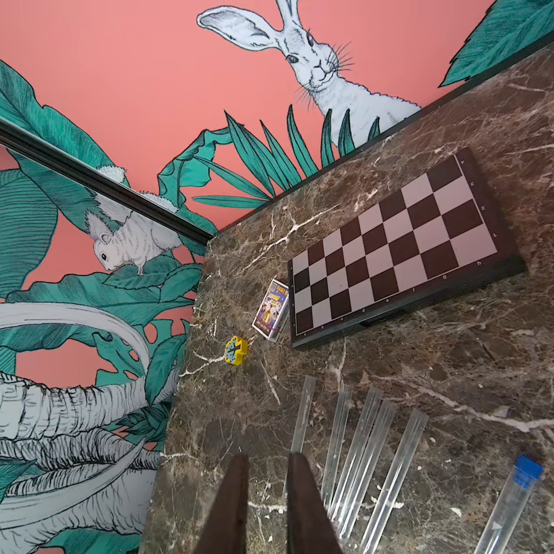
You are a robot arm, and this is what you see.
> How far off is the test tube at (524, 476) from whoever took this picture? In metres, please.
0.239m.
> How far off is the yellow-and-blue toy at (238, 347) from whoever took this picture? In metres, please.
0.578m.
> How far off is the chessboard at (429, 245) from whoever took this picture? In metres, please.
0.341m.
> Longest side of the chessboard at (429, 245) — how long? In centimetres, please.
27.2cm.
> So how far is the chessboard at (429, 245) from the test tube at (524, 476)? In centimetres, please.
20.6cm.
